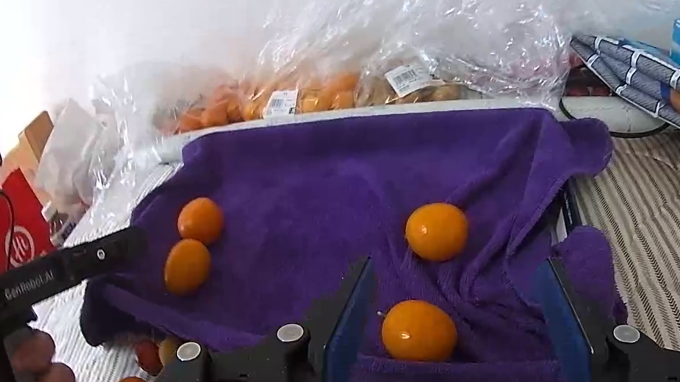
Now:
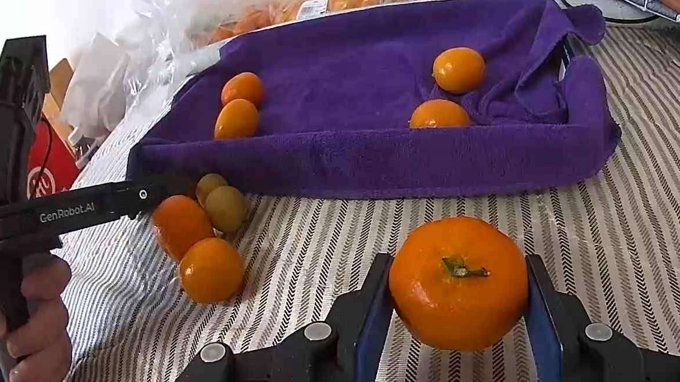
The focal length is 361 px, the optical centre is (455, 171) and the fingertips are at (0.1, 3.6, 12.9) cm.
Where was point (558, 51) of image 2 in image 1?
[557, 203]
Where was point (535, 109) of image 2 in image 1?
[527, 296]
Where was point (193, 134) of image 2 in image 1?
[149, 268]
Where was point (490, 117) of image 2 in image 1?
[473, 305]
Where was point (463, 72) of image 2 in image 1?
[441, 238]
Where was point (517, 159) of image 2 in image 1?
out of view
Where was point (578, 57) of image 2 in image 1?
[582, 225]
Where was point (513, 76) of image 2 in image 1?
[502, 236]
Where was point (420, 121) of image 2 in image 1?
[393, 334]
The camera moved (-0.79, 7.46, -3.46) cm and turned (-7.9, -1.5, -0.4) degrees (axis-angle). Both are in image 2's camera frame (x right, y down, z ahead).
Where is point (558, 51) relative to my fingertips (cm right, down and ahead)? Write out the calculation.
Match in image 1: (557, 203)
Lens distortion: too large to triangulate
Estimated depth ≈ 23.6 cm
Right of the camera ≈ 7.2 cm
Down from the camera ≈ -8.4 cm
From the fingertips = (right, down, depth) - fingertips = (7.2, -8.4, 23.6) - (0.1, 3.6, 12.9) = (7.1, -12.0, 10.7) cm
If I closed now, would that point be between the fingertips? no
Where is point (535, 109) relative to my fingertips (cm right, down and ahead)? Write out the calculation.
Match in image 1: (527, 296)
Lens distortion: small
Corrected for the turn = (527, 296) rotated by (7.9, 1.5, 0.4) degrees = (533, 243)
Disparity in y = 243 - 109 = 134 px
Pixels from centre = 243 - 171 = 72 px
Depth = (focal length * move down - pixels from centre * move ahead) / disparity = (361 * 7.46 - 72 * (-3.46)) / 134 = (2693.06 - (-249.12)) / 134 = 2942.18 / 134 = 22.0 cm
Right of the camera ≈ 5.0 cm
Down from the camera ≈ -3.8 cm
From the fingertips = (right, down, depth) - fingertips = (5.0, -3.8, 22.0) - (0.1, 3.6, 12.9) = (4.9, -7.4, 9.1) cm
If I closed now, would that point be between the fingertips? no
